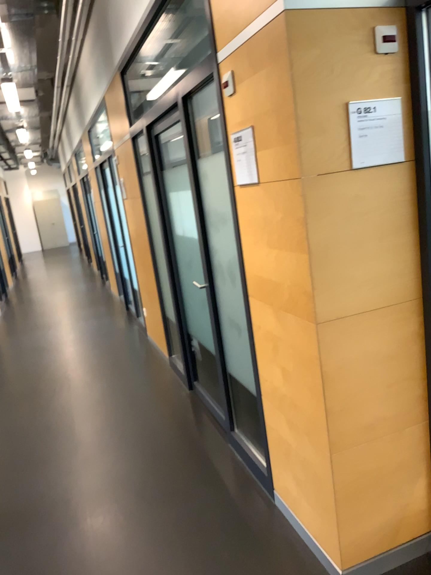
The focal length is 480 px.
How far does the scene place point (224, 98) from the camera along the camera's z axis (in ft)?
6.63

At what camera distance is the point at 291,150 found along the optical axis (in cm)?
156

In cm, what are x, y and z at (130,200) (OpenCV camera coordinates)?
(-79, -76, 453)

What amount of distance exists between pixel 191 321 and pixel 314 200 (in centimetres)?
204

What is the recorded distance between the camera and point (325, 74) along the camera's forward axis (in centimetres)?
154

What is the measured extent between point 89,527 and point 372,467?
145 cm

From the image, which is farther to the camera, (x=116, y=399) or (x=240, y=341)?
(x=116, y=399)

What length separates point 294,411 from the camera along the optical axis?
1.97 meters

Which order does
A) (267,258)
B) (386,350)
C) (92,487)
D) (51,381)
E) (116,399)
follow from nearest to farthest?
(386,350), (267,258), (92,487), (116,399), (51,381)

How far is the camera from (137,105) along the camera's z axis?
468 cm

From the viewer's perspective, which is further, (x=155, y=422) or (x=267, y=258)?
(x=155, y=422)

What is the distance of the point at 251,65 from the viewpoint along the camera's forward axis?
173cm

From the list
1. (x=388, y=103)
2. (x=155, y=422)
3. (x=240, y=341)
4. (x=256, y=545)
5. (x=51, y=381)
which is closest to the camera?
(x=388, y=103)

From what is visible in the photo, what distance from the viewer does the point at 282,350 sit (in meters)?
1.94

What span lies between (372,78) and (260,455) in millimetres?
1901

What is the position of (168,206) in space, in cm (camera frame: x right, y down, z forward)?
(-34, -55, 353)

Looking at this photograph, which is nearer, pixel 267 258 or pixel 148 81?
pixel 267 258

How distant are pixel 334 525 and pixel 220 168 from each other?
1.63 m

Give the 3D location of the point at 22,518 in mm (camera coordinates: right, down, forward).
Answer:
(-1015, 1255, 2545)

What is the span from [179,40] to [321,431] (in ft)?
13.1

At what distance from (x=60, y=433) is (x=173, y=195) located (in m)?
1.87

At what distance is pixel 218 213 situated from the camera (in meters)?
2.46

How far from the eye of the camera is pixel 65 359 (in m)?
4.99
